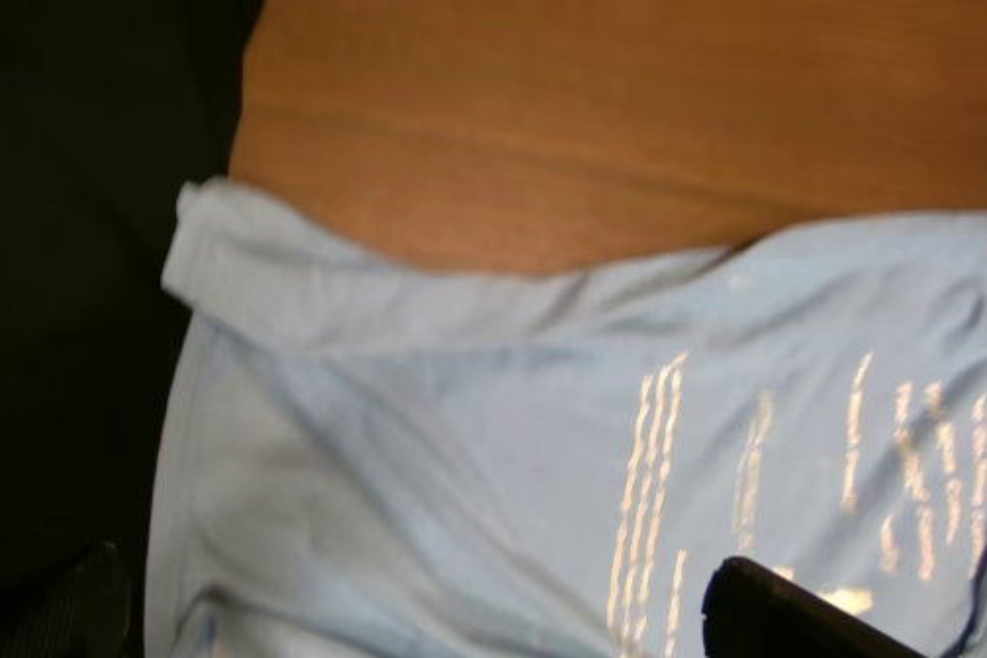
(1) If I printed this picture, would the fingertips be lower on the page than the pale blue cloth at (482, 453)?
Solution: Yes.
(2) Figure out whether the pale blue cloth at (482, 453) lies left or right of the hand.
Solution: Right.
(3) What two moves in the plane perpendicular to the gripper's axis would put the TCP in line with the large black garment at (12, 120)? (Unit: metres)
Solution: 0.168 m to the left, then 0.044 m up.
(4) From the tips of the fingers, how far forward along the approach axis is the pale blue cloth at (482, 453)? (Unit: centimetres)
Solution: About 19.1 cm.
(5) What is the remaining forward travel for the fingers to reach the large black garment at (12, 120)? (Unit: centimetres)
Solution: About 20.4 cm.
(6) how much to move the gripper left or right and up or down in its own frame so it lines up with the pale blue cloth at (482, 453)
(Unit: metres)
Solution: 0.031 m to the right, then 0.111 m down.
